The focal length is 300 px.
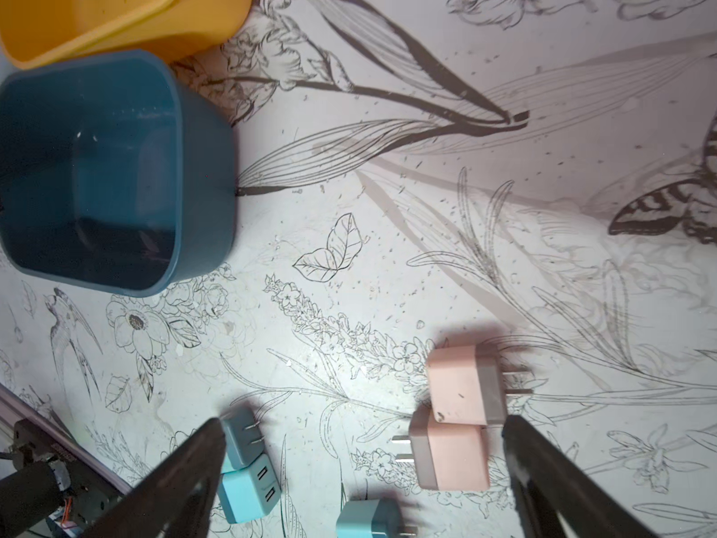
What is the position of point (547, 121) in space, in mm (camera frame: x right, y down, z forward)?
(118, -86, 184)

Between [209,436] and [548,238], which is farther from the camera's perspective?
[548,238]

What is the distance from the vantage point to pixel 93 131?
1.059 feet

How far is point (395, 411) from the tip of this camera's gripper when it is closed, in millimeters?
152

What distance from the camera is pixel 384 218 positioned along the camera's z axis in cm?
22.6

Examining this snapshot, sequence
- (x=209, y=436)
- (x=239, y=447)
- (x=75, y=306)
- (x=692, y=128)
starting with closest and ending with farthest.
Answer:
1. (x=209, y=436)
2. (x=692, y=128)
3. (x=239, y=447)
4. (x=75, y=306)

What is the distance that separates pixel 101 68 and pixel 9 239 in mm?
187

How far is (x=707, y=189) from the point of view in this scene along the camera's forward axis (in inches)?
6.29

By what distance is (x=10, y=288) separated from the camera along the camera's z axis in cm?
42.9

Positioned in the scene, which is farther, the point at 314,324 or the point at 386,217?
the point at 314,324

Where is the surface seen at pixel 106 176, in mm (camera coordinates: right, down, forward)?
(-267, -92, 325)

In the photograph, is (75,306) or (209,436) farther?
(75,306)

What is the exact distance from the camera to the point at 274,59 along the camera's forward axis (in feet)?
0.83

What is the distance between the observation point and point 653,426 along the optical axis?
0.18m

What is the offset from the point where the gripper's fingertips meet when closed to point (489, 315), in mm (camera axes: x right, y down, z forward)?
(87, -20, 109)

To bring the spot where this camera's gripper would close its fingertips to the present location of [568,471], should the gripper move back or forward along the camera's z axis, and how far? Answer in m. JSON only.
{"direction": "back", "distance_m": 0.026}

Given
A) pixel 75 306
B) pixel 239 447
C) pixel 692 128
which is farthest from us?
pixel 75 306

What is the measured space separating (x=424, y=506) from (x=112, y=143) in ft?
1.42

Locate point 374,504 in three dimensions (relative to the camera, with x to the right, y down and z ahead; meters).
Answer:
(0.013, 0.173, 0.240)

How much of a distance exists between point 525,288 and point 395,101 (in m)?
0.15

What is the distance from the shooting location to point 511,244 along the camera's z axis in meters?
0.20

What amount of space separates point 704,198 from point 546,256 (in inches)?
3.18

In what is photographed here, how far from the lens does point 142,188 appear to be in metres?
0.31

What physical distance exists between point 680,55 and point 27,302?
691 millimetres

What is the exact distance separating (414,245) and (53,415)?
528mm

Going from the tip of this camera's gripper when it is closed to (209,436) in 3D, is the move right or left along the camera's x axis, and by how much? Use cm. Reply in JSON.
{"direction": "left", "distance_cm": 4.6}

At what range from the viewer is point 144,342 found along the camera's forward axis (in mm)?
336
